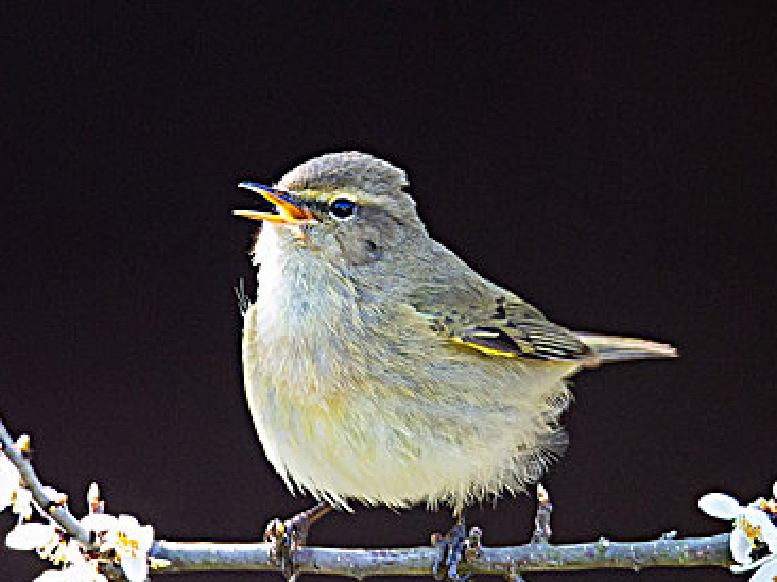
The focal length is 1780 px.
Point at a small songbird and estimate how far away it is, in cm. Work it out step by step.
Pixel: (398, 349)
Endpoints: (240, 183), (538, 476)
Span in pixels = sqrt((538 - 240)**2 + (476 - 183)**2) = 418 px
True span ~ 7.2 cm
Distance = focal length * true span / span in pixels = 1780 * 7.2 / 418 = 30.7 cm
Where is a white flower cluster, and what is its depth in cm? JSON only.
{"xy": [49, 538], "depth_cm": 23.8}
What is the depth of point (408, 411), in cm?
29.6
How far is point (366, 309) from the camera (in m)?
0.306
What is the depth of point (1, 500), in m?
0.230
